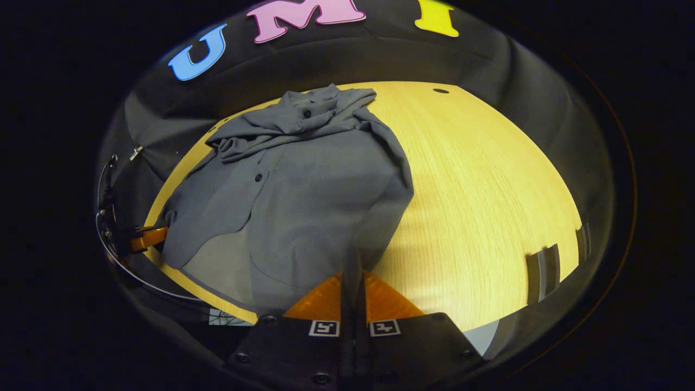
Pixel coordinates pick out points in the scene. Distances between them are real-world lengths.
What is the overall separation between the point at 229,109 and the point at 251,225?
0.737 meters

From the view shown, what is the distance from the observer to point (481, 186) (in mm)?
171

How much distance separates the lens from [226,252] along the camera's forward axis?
0.170m

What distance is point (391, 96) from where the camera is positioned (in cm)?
39.4

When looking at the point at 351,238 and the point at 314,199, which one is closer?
the point at 351,238

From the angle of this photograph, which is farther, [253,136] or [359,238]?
[253,136]

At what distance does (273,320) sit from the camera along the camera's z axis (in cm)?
6.2

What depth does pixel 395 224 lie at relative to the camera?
0.167 meters

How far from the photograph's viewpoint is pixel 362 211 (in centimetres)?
18.0

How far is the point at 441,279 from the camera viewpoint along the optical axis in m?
0.123

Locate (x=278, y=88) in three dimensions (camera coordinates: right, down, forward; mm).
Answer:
(-272, -499, 511)

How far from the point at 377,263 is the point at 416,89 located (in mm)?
583

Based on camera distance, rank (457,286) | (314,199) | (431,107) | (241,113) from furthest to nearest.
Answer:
(241,113) > (431,107) > (314,199) > (457,286)

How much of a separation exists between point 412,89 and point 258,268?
2.058 ft

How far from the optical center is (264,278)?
0.146m

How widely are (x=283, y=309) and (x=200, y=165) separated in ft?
1.466

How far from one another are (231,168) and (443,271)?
0.383 m

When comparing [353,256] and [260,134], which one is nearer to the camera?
[353,256]

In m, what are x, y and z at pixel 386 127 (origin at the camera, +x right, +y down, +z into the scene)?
(0.059, -0.125, 0.241)

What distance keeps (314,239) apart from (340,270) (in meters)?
0.044

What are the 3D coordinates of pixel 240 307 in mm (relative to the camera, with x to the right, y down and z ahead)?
(-116, 130, 127)

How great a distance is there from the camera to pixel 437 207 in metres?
0.168

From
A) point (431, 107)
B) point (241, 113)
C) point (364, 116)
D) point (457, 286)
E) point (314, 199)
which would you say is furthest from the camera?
point (241, 113)
